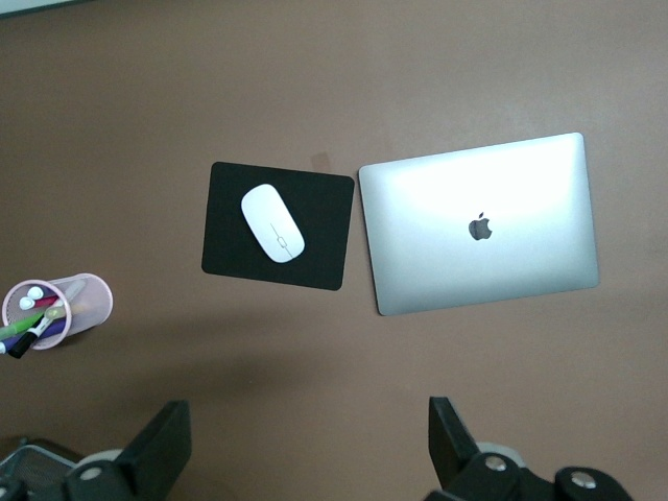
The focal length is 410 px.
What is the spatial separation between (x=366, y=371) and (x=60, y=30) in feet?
2.164

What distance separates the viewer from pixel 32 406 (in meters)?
0.623

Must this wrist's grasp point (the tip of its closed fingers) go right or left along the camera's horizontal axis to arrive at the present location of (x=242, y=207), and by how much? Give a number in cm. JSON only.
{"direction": "left", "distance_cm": 12.1}

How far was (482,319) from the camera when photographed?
0.566 metres

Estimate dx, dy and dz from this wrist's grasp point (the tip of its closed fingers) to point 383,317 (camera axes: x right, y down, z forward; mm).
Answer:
(76, 27, 411)

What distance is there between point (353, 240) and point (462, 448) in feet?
1.518

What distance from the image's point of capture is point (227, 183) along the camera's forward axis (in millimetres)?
577

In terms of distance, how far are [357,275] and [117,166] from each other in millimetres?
384

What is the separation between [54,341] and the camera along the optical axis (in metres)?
0.507

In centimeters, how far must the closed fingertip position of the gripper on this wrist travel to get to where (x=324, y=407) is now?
45.7

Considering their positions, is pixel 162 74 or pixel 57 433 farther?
pixel 57 433

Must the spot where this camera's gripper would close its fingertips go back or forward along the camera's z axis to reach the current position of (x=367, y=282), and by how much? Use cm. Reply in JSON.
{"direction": "forward", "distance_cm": 40.9}

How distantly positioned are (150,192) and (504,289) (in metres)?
0.521

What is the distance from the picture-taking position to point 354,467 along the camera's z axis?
595 millimetres

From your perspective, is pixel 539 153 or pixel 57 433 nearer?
pixel 539 153

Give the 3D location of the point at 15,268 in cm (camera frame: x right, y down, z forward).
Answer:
(-48.9, 2.1, 60.9)

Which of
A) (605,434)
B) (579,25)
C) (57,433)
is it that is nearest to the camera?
(579,25)

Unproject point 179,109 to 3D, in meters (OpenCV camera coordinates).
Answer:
(-0.226, -0.208, 0.574)

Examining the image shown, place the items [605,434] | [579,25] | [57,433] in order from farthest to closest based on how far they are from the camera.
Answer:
[57,433] > [605,434] > [579,25]

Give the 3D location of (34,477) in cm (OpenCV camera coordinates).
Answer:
(-44.1, 32.5, 58.7)

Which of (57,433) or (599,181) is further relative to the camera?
(57,433)

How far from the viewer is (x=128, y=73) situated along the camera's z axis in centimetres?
57.5

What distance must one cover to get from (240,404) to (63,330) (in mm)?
258

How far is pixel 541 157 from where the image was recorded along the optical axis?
0.540 meters

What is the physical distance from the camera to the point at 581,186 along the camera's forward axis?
1.768ft

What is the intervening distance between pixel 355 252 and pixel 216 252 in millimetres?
201

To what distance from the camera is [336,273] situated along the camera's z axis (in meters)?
0.576
